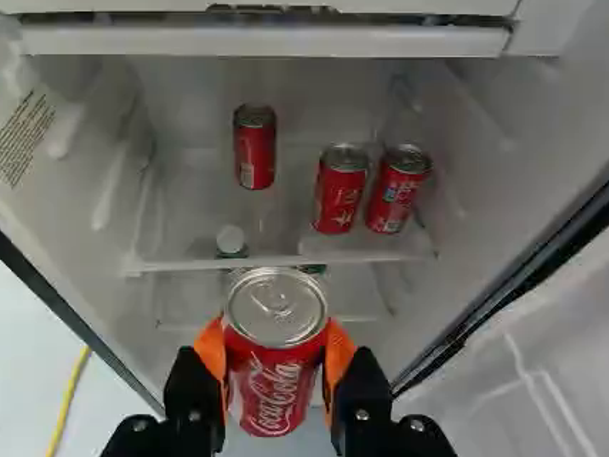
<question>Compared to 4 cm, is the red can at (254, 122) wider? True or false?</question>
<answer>True.</answer>
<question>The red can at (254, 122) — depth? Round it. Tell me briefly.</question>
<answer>Measured from the camera, the red can at (254, 122) is 42 cm away.</answer>
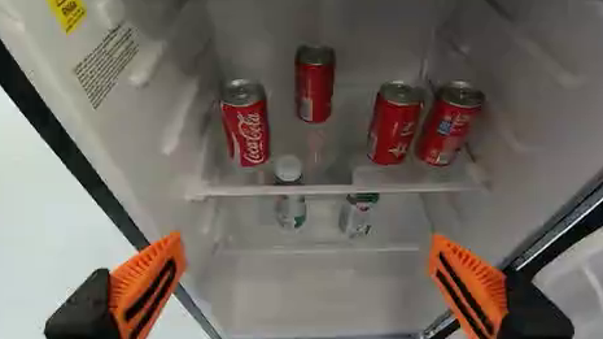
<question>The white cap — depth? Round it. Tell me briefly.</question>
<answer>Measured from the camera, the white cap is 47 cm away.</answer>
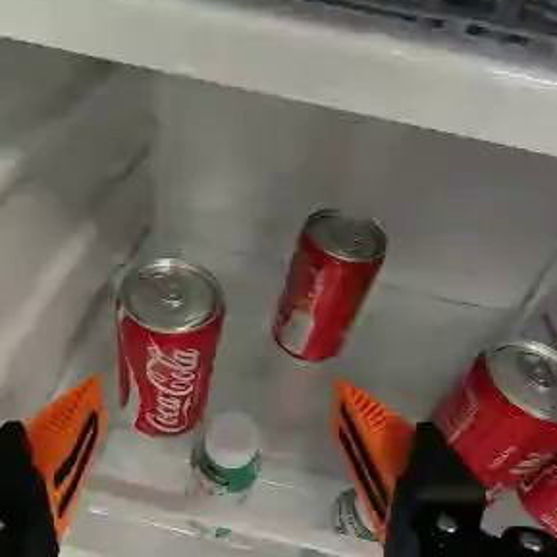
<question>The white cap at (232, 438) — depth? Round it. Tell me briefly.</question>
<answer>Measured from the camera, the white cap at (232, 438) is 34 cm away.</answer>
